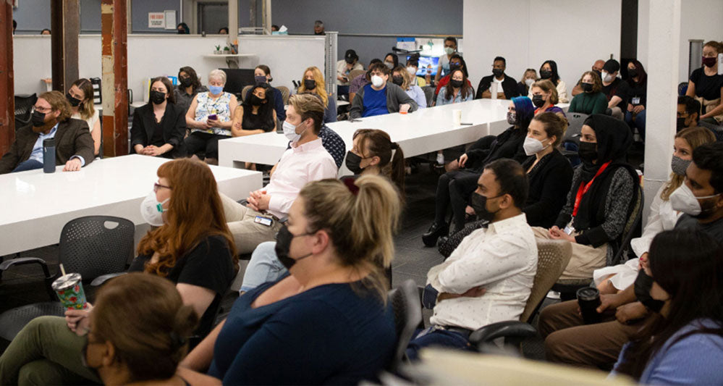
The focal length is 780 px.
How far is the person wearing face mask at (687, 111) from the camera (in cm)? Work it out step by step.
Edge pixels: (679, 96), (679, 131)
True span: about 32.2 cm
Span in the image = 131 - 96 = 35 px
Distance = focal length * true span / span in the image = 780 * 32.2 / 35 = 717.6 cm
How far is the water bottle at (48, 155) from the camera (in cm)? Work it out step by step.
Edge pixels: (49, 138), (49, 173)
True span: about 22.8 cm
Span in the image = 173 - 138 = 35 px
Distance = focal length * true span / span in the image = 780 * 22.8 / 35 = 508.1 cm
